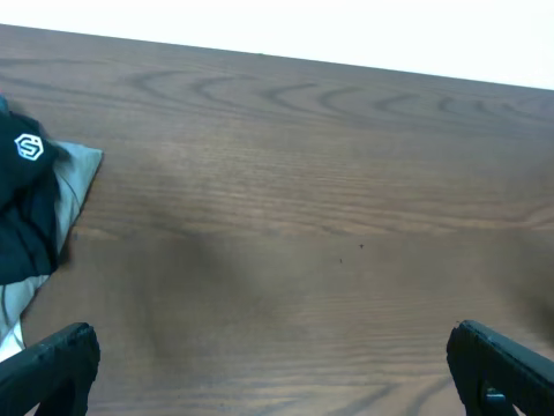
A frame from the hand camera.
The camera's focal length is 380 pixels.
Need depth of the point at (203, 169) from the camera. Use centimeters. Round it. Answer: 48
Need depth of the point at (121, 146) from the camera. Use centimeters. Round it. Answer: 47
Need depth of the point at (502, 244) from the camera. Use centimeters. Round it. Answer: 54
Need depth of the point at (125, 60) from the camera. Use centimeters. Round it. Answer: 56
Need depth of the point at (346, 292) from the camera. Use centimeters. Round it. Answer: 44
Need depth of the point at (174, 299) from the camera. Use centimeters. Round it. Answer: 39
